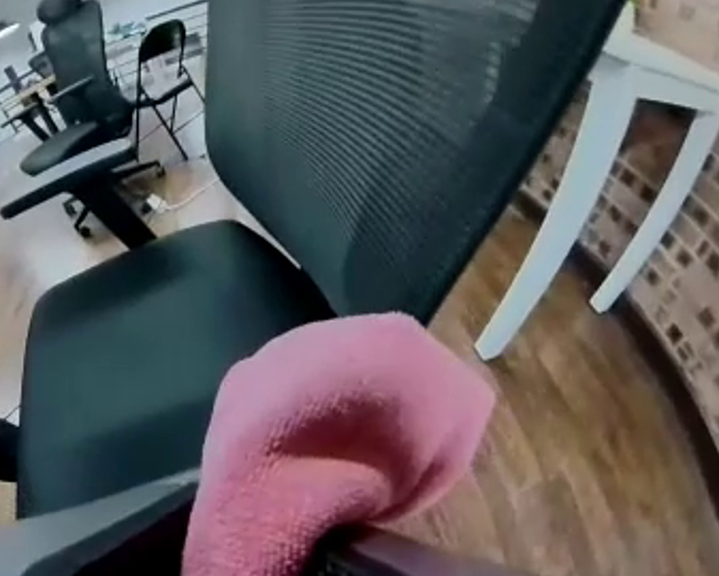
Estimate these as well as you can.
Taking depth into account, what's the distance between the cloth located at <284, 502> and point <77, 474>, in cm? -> approx. 34 centimeters
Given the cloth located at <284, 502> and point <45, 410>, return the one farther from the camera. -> point <45, 410>
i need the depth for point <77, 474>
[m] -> approx. 0.21 meters
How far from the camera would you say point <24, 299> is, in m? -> approx. 0.92 meters
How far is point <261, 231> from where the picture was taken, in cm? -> approx. 120 centimeters
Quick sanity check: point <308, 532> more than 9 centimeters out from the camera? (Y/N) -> N
